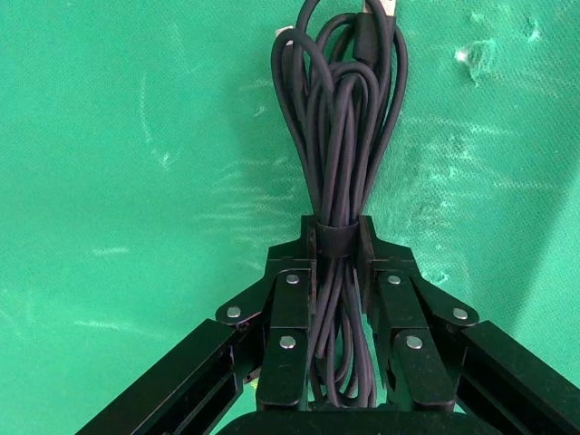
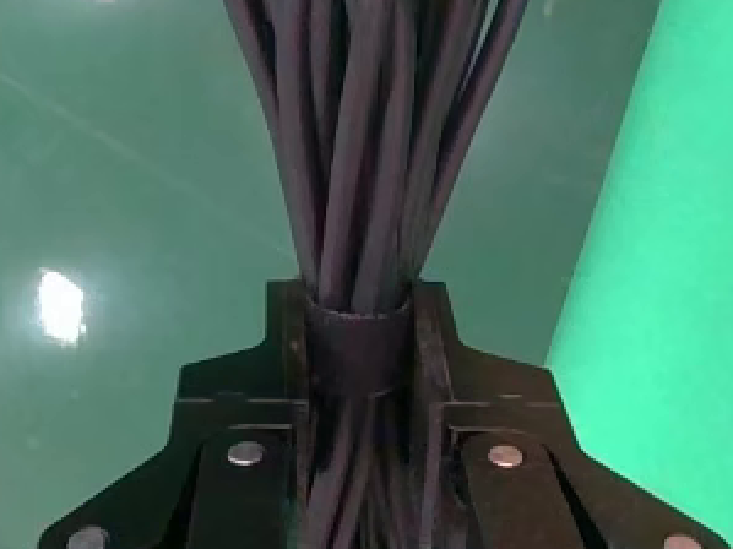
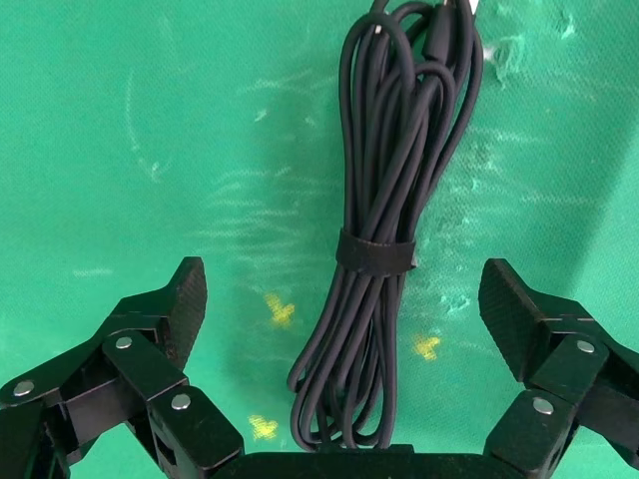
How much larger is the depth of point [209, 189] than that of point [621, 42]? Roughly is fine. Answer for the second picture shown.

About 186 mm

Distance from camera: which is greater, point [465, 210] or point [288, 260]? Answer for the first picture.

Point [465, 210]

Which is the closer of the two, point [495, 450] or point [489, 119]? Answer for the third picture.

Point [495, 450]

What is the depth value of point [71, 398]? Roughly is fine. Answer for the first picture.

About 226 mm

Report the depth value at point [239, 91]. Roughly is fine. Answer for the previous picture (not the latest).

About 574 mm

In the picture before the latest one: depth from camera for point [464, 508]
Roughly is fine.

About 119 mm

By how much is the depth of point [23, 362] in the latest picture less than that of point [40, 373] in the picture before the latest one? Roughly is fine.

584 mm

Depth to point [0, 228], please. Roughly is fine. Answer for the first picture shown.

About 204 mm

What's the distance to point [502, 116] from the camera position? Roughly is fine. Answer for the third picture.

About 157 mm

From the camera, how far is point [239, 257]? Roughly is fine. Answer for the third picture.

About 180 mm

